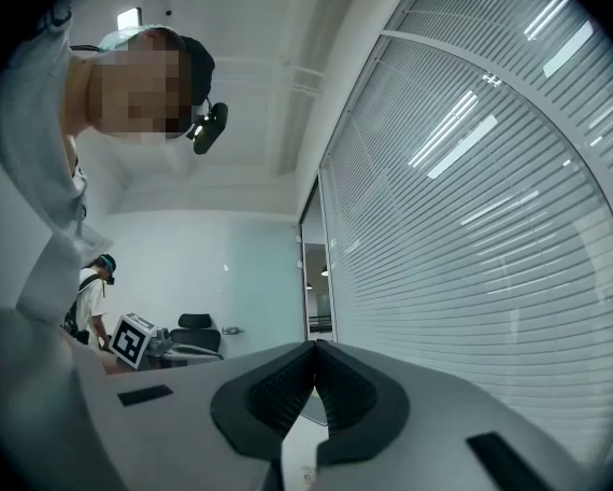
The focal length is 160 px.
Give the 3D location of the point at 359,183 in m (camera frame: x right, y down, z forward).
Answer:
(0.276, -0.329, 0.801)

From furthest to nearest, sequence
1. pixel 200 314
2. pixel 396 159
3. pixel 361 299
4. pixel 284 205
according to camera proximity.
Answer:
pixel 284 205 > pixel 200 314 > pixel 361 299 > pixel 396 159

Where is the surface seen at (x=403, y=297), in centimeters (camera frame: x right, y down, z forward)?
(32.5, 17.3, 47.0)

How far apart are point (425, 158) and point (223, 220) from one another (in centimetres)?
218.3

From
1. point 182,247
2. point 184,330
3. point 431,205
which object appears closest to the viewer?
point 431,205

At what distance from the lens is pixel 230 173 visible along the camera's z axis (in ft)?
8.090

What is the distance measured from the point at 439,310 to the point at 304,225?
1975 mm

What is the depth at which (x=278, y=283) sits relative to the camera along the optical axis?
1.838 m

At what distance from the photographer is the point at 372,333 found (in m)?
0.592

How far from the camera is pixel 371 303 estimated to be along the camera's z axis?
0.630 metres

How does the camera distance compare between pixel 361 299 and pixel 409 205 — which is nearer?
pixel 409 205

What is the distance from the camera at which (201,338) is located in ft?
4.416

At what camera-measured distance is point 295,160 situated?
2.641 m

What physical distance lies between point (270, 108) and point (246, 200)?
1.298 meters

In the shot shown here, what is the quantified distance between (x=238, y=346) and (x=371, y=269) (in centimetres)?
160.6

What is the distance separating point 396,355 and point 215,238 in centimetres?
210.1

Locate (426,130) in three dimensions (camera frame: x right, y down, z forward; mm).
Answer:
(383, -385, 391)

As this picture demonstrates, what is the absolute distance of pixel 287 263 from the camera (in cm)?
196.9

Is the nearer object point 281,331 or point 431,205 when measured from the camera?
point 431,205

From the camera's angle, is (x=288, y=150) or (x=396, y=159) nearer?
(x=396, y=159)

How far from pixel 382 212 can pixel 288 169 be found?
99.42 inches

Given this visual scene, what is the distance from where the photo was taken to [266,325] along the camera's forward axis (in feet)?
5.312

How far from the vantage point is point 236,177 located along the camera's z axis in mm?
2458
